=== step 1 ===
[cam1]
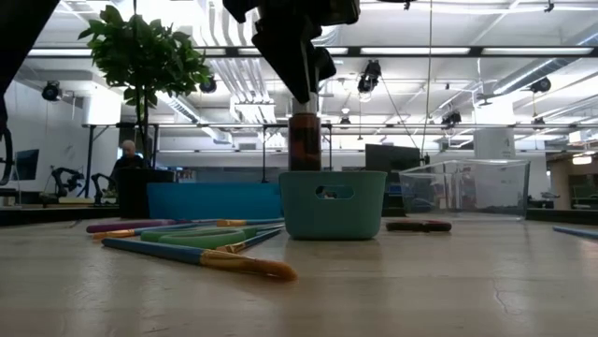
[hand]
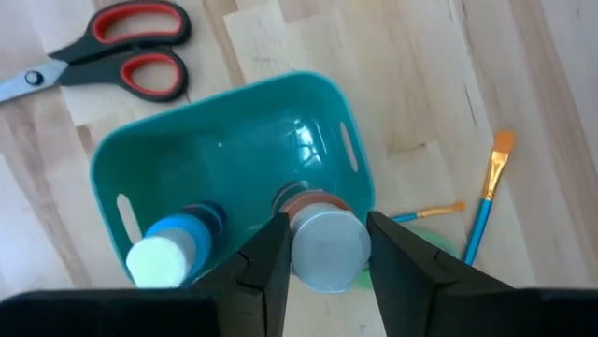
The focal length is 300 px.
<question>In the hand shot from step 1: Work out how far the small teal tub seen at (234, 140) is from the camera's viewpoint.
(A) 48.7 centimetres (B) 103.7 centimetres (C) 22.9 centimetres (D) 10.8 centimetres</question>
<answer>C</answer>
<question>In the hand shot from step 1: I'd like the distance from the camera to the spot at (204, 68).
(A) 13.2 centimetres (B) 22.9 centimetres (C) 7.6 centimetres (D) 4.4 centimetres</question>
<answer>B</answer>
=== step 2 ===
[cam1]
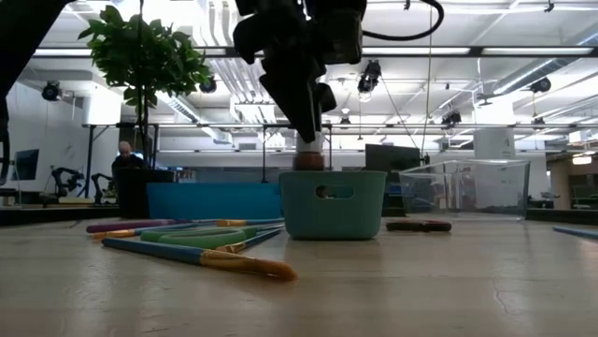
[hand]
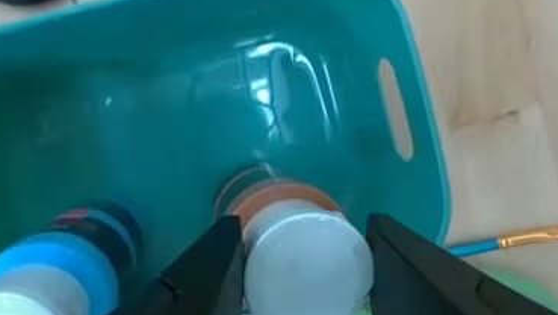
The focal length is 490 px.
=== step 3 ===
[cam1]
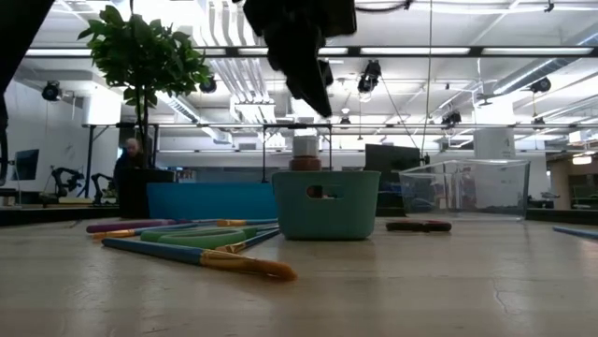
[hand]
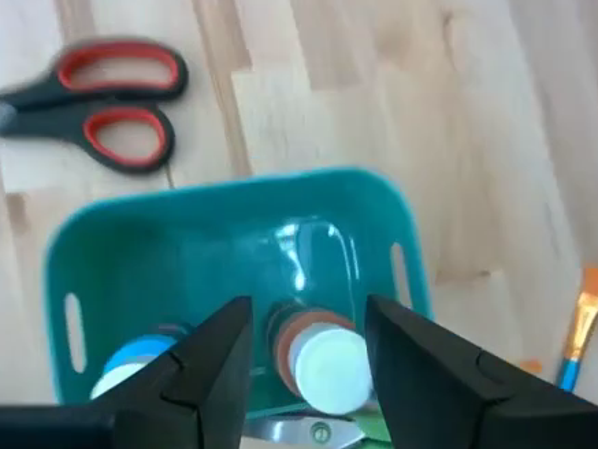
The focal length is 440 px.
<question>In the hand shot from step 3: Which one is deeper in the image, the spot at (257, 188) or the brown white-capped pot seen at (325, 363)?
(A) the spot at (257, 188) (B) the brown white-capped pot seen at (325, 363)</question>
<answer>A</answer>
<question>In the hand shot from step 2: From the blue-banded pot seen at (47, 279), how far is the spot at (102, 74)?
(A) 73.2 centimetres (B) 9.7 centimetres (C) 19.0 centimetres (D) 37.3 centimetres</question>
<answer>B</answer>
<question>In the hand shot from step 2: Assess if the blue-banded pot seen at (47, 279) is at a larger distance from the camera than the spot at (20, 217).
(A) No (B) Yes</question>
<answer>A</answer>
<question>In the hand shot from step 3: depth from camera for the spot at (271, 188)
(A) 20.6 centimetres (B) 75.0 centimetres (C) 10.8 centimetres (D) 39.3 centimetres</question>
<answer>A</answer>
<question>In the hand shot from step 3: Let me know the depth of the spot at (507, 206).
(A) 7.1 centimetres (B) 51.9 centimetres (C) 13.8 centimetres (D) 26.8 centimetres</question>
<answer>D</answer>
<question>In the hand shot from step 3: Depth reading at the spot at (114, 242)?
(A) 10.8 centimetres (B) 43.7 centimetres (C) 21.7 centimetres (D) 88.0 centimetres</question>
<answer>C</answer>
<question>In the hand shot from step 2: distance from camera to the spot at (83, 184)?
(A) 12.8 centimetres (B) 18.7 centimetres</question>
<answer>B</answer>
